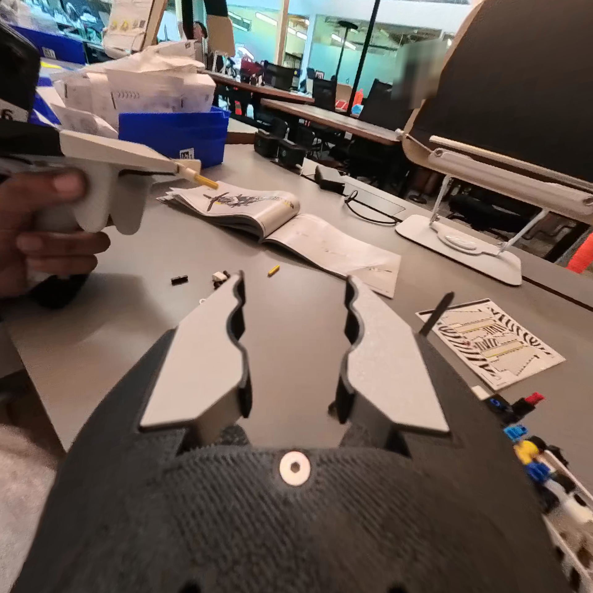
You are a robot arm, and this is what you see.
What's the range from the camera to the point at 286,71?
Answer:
104.2 inches
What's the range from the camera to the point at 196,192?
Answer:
16.1 inches
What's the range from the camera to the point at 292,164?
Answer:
26.4 inches
